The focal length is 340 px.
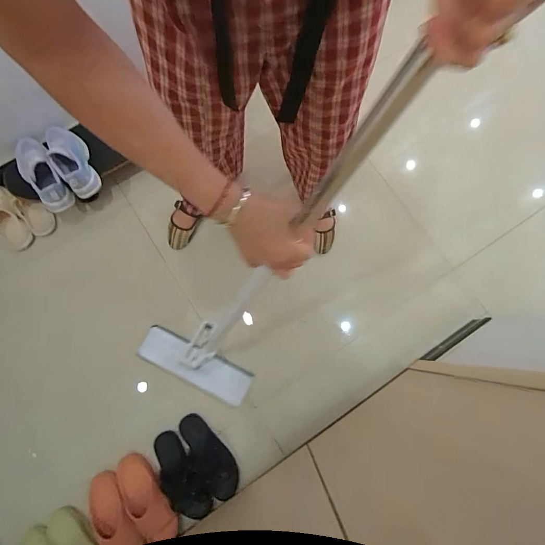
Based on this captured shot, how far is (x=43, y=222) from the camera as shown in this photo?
3.584 ft

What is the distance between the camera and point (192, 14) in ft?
1.37

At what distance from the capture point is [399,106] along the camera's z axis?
250mm

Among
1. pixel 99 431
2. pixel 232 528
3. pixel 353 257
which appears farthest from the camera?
pixel 353 257

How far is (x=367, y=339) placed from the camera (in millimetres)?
1174

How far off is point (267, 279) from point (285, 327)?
0.565 ft

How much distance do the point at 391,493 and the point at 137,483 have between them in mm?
669

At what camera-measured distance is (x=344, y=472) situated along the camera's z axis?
2.754 ft

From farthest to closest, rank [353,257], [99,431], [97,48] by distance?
[353,257]
[99,431]
[97,48]

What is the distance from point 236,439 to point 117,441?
34.4 cm

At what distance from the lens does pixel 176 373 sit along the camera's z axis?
1.02m

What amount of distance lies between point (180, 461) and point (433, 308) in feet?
3.11

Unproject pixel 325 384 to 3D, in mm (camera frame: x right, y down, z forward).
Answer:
(171, 363, 1105)

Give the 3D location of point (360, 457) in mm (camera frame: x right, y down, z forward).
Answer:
(219, 459, 848)

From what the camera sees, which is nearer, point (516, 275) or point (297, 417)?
point (297, 417)

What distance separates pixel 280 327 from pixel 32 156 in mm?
881

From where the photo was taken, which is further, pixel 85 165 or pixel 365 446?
pixel 85 165

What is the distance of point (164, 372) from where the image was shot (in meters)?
1.05

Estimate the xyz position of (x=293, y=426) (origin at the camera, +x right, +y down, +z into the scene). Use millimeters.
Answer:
(62, 464, 1031)

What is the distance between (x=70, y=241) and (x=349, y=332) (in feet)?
3.18

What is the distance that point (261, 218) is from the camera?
0.39 metres

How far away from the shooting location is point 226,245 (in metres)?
1.16
